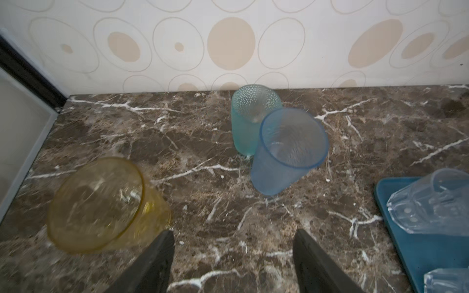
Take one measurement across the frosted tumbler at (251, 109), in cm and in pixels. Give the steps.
Real span ~ 10.3 cm
Edges: (233, 140), (265, 87)
Span in pixels = sqrt((265 - 233)**2 + (140 - 87)**2) = 62 px
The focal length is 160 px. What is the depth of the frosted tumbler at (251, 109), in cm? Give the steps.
Depth = focal length * real span / span in pixels = 160 * 10.3 / 62 = 26.6 cm
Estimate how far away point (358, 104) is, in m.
0.43
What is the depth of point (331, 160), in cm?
34.5
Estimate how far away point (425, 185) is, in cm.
23.5
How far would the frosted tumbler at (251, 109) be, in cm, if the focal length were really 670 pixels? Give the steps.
Depth = focal length * real span / span in pixels = 670 * 10.3 / 62 = 111.3 cm
